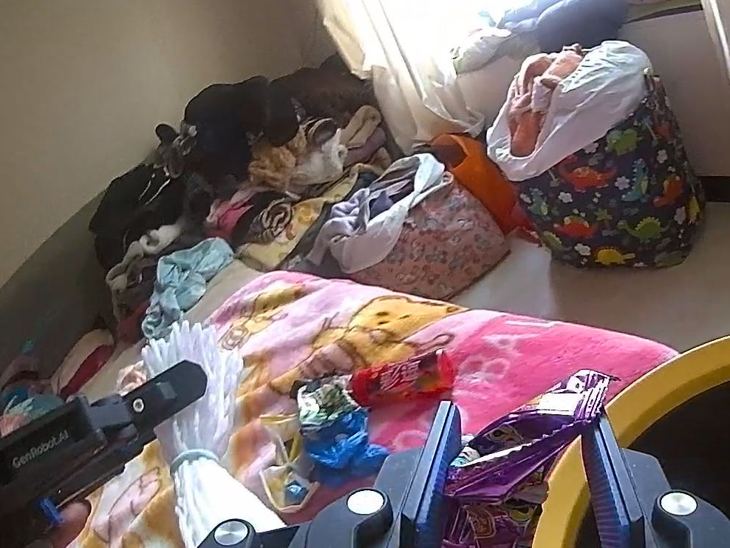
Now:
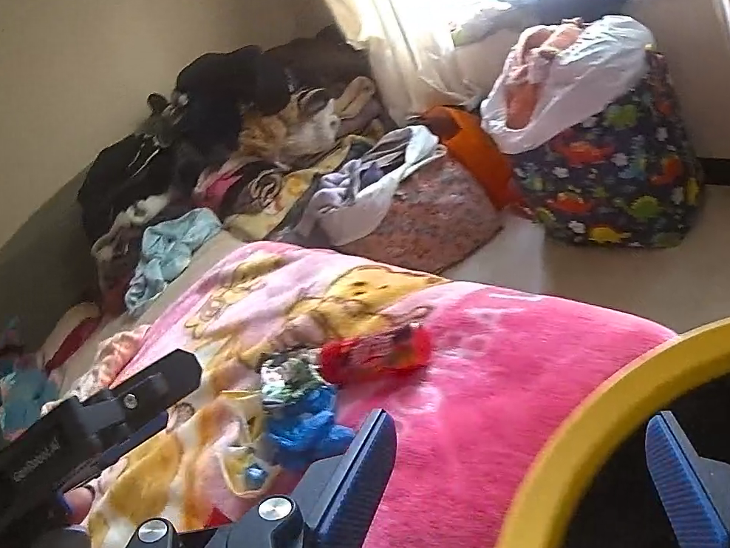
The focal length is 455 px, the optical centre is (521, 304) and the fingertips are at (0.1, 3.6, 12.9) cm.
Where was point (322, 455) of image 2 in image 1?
[358, 471]
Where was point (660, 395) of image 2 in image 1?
[660, 409]
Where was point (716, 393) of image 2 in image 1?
[714, 405]
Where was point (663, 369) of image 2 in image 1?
[663, 385]
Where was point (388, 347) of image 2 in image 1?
[415, 373]
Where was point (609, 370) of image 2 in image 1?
[617, 388]
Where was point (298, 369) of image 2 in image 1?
[332, 394]
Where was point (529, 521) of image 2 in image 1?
[551, 520]
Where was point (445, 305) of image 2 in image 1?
[465, 333]
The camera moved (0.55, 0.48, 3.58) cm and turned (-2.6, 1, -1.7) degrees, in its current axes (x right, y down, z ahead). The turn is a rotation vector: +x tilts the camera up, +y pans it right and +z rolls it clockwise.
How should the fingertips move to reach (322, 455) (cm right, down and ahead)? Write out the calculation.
Match in image 1: (358, 471)
Lens distortion: too large to triangulate
Depth ≈ 28.0 cm
Right of the camera ≈ -13.8 cm
Down from the camera ≈ 10.4 cm
From the fingertips = (right, down, depth) - fingertips = (-13.8, 10.4, 28.0) - (0.1, 3.6, 12.9) = (-13.9, 6.8, 15.1) cm
Between the fingers? no
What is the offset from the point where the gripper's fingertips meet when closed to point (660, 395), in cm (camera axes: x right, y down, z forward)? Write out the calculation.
Match in image 1: (660, 409)
Lens distortion: too large to triangulate
Depth ≈ 22.5 cm
Right of the camera ≈ 7.2 cm
Down from the camera ≈ 4.7 cm
From the fingertips = (right, down, depth) - fingertips = (7.2, 4.7, 22.5) - (0.1, 3.6, 12.9) = (7.1, 1.1, 9.6) cm
Between the fingers? no
